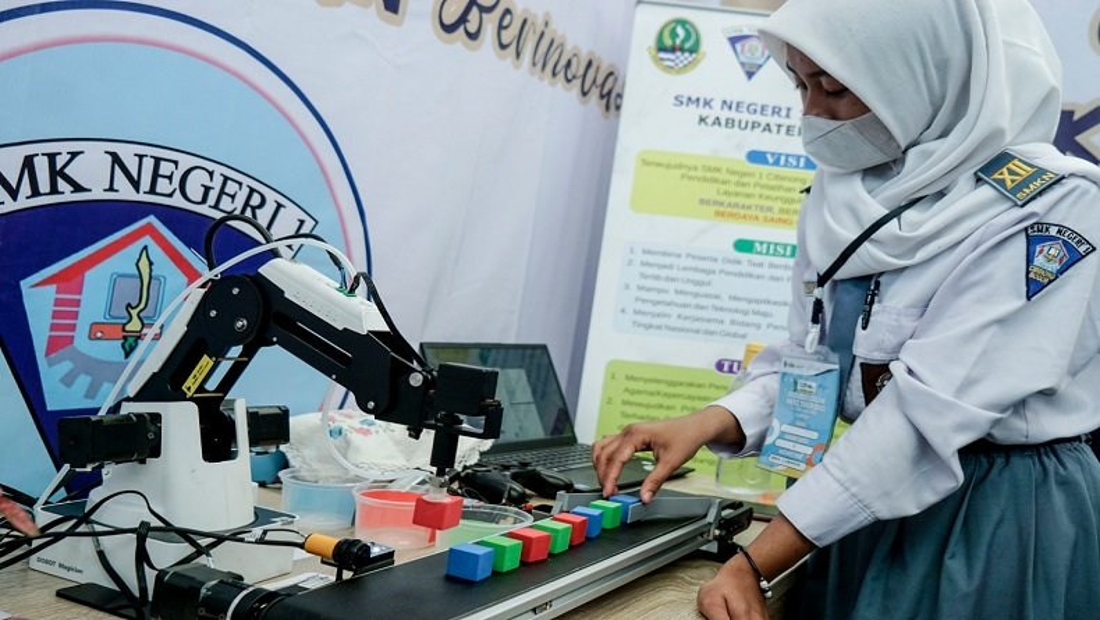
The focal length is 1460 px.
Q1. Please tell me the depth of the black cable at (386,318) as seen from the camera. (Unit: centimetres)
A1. approximately 122.9 centimetres

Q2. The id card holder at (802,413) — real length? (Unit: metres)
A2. approximately 0.135 metres

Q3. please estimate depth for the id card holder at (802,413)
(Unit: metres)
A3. approximately 1.502 metres

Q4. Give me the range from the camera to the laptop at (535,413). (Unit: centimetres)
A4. approximately 193.5 centimetres

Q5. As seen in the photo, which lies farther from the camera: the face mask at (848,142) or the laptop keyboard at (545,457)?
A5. the laptop keyboard

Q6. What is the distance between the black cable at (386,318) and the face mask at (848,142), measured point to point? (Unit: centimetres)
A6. approximately 55.0 centimetres

